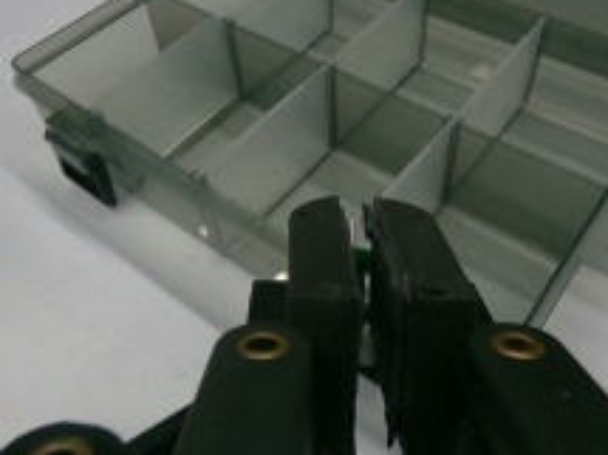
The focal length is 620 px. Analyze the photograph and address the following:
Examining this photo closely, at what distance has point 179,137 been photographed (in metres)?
0.237

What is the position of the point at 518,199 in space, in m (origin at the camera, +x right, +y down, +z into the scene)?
(0.067, -0.009, 0.192)

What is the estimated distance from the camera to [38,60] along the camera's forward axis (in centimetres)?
22.3

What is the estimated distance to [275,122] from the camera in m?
0.198

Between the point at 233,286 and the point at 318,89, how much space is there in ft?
0.237

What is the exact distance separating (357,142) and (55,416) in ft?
0.442

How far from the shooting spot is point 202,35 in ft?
0.724

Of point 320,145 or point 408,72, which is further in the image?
point 408,72

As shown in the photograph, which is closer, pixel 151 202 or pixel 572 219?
pixel 572 219

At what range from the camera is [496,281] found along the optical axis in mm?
197

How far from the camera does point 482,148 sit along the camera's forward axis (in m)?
0.185

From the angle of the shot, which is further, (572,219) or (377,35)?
(377,35)

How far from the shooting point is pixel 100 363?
191 millimetres

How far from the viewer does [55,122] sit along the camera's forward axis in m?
0.208

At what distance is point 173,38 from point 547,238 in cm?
16.6

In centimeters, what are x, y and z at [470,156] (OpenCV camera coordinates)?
(5.2, -2.2, 19.2)

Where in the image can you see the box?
(371, 72)

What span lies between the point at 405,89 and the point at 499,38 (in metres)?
0.042

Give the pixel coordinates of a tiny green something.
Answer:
(360, 244)
